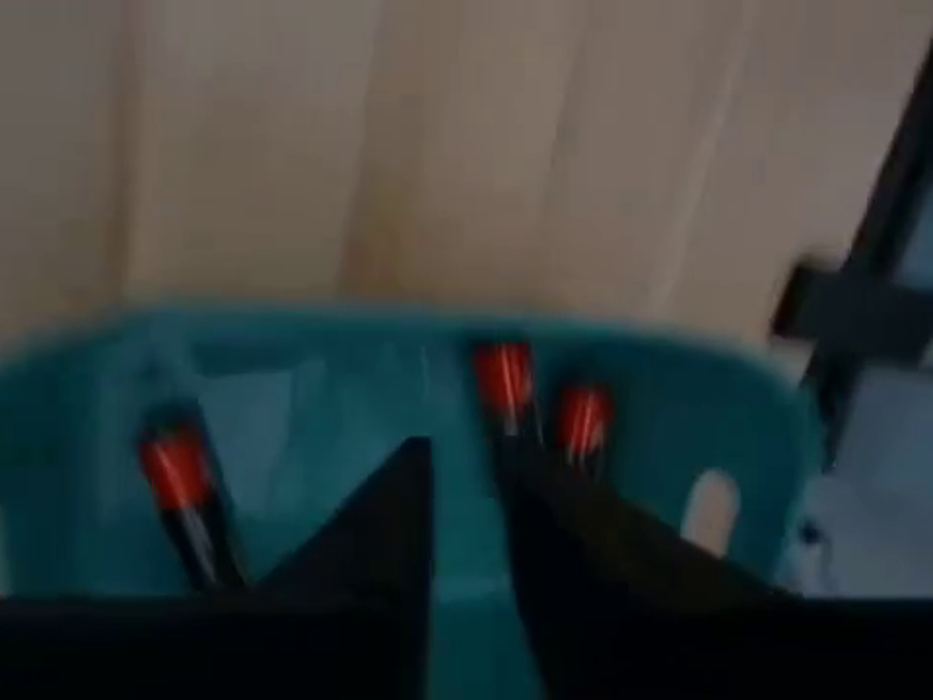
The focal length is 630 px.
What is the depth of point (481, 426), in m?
0.17
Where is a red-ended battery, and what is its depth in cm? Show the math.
Pixel: (584, 409)
Edge pixels: (556, 425), (606, 432)
Size in pixels = √((606 - 556)² + (432 - 425)²) = 50 px
Real size ≈ 1.2 cm
Depth = focal length · real size / size in pixels = 630 · 1.2 / 50 = 15.1 cm
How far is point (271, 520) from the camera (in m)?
0.16
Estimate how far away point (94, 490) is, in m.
0.14
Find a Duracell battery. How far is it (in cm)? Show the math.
Pixel: (177, 469)
Edge pixels: (159, 510), (217, 495)
Size in pixels = √((217 - 159)² + (510 - 495)²) = 60 px
Real size ≈ 1.3 cm
Depth = focal length · real size / size in pixels = 630 · 1.3 / 60 = 13.7 cm
